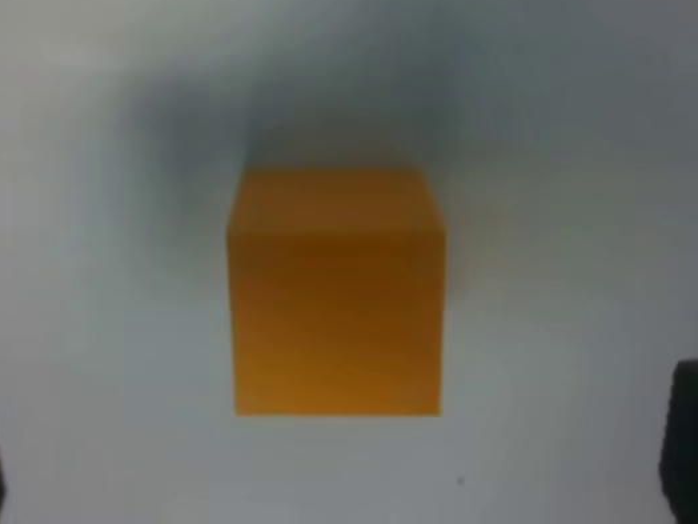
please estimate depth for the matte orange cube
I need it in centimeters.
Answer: 14.7
